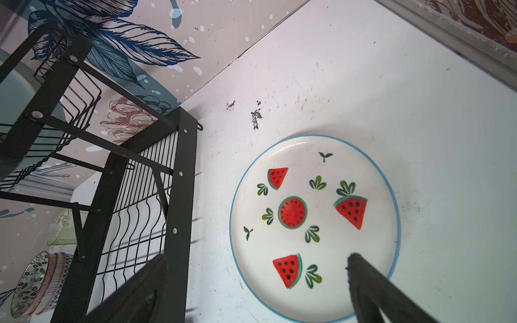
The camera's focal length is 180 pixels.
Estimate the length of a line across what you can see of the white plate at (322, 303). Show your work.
True size ≈ 20.5 cm
Edge pixels: (230, 228), (400, 228)
Apparent size = 400 - 230 = 170 px
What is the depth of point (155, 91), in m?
0.554
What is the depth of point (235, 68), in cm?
47.8
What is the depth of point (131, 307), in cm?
6.9
